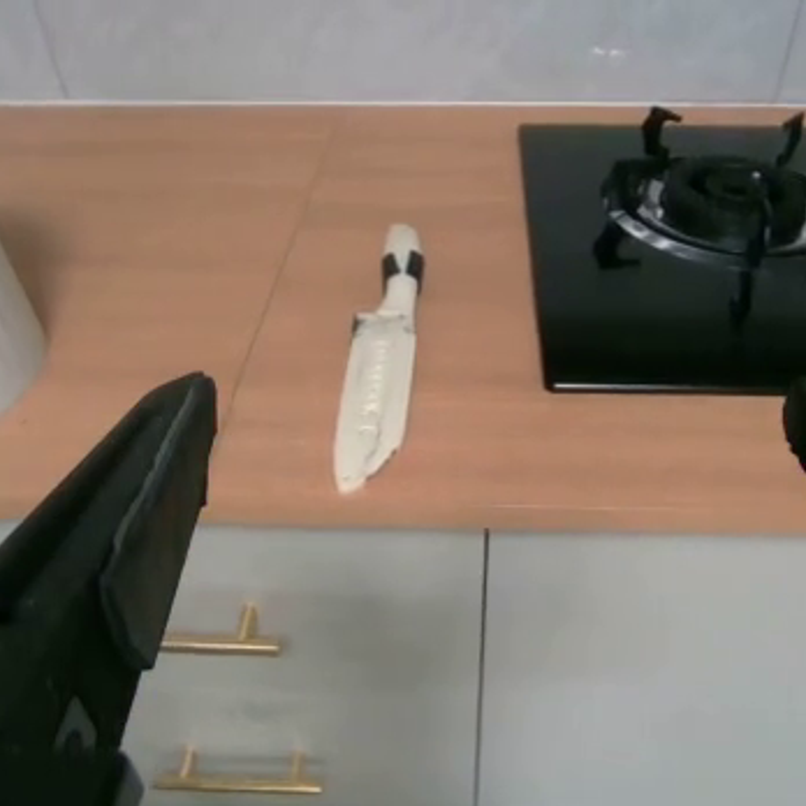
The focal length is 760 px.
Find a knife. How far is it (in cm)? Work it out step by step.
Position in the image: (378, 367)
Opposite edges: (351, 355), (413, 364)
Size in pixels = sqrt((413 - 351)**2 + (364 - 355)**2) = 63 px
True size ~ 4.0 cm
Depth = focal length * true size / size in pixels = 760 * 4.0 / 63 = 48.3 cm
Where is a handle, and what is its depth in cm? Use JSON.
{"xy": [184, 645], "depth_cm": 50.1}
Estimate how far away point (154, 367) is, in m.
0.491
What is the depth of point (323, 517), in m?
0.400
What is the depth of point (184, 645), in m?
0.501
